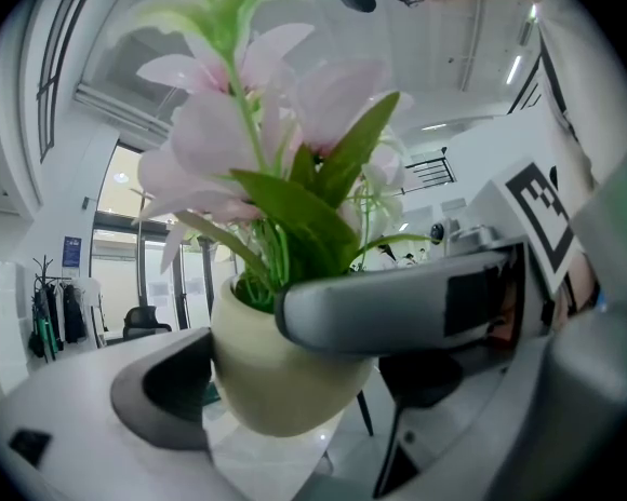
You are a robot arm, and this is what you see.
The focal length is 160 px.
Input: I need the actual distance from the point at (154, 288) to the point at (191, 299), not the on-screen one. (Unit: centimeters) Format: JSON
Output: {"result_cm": 85.2}
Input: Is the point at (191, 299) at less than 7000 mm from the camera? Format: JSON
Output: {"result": true}
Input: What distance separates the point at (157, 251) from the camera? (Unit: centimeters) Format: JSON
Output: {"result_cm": 244.0}
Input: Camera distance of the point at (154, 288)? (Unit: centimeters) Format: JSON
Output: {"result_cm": 223.1}
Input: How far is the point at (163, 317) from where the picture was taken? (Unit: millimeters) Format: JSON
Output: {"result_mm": 2256}
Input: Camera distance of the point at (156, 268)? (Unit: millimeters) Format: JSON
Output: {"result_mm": 2359}
